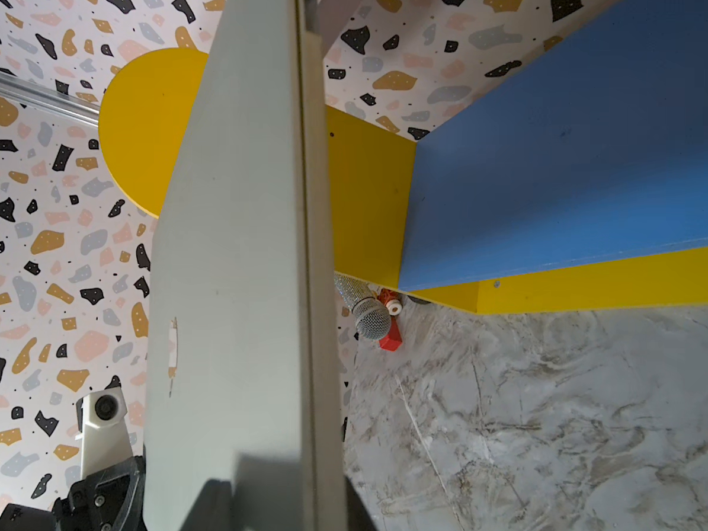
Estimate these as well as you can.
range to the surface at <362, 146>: 55 centimetres
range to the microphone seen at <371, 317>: 55 centimetres
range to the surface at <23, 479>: 61 centimetres
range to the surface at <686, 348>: 40 centimetres
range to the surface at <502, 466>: 52 centimetres
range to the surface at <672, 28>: 32 centimetres
